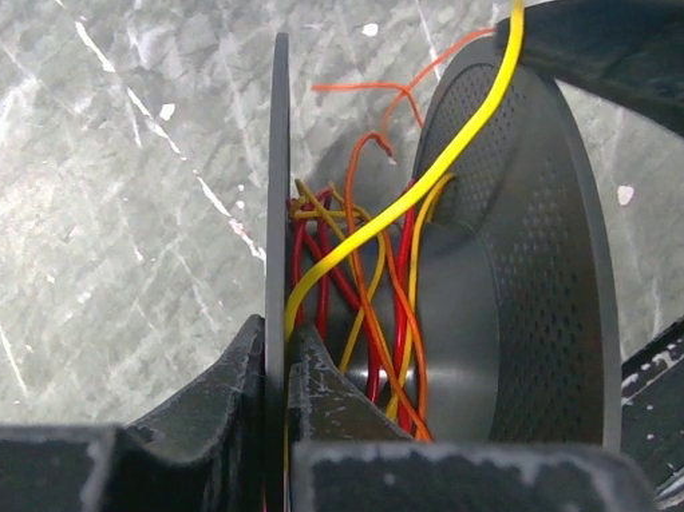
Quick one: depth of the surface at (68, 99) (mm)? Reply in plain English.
It's about 287 mm away.

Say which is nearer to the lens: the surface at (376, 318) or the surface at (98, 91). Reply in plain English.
The surface at (376, 318) is closest.

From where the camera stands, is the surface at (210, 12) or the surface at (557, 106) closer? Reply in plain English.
The surface at (557, 106) is the nearer one.

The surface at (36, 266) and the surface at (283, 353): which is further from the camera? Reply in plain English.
Probably the surface at (36, 266).

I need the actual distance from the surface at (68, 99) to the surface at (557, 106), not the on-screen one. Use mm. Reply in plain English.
About 244 mm.

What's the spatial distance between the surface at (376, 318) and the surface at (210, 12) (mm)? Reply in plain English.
It comes to 203 mm.

